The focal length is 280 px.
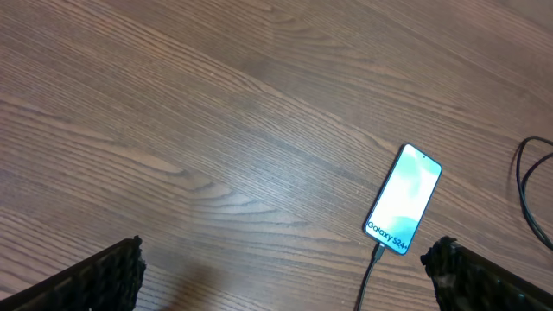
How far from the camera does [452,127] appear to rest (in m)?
0.472

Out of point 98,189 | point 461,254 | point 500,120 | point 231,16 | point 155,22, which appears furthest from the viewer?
point 500,120

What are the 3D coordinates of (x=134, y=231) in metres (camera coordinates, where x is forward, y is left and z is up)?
(0.347, 0.177, -0.094)

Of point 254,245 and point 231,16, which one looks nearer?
point 254,245

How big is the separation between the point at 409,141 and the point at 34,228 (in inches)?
20.59

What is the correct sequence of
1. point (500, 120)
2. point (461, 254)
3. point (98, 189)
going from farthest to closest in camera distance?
point (500, 120)
point (98, 189)
point (461, 254)

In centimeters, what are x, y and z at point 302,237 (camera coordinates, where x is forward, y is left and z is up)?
(38.8, -3.5, -11.2)

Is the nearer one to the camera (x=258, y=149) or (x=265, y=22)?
(x=258, y=149)

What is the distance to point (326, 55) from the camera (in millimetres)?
443

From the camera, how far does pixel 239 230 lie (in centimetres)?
37.3

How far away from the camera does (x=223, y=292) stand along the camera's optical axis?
0.356 meters

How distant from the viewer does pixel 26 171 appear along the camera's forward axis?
33.3 centimetres

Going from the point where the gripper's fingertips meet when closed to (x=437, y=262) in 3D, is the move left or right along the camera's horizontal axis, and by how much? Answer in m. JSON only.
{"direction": "right", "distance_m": 0.053}

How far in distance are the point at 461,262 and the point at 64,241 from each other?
402mm

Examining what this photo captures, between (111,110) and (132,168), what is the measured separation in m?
0.083

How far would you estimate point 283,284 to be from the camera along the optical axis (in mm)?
373

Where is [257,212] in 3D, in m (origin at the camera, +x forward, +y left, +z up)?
(0.381, 0.027, -0.076)

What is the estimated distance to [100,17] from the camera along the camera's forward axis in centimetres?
37.9

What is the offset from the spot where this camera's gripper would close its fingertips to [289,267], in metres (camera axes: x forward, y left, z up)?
(0.283, -0.017, -0.117)

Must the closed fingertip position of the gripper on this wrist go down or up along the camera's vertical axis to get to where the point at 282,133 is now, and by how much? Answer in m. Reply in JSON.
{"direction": "up", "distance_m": 0.066}

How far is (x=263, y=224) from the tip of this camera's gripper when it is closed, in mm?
291

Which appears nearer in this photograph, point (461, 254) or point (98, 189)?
point (461, 254)

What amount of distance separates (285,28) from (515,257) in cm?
52.7

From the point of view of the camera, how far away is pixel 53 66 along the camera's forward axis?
1.172 feet

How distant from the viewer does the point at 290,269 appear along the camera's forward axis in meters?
0.378

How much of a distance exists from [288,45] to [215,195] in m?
0.251

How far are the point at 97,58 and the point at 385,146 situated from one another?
1.413 feet
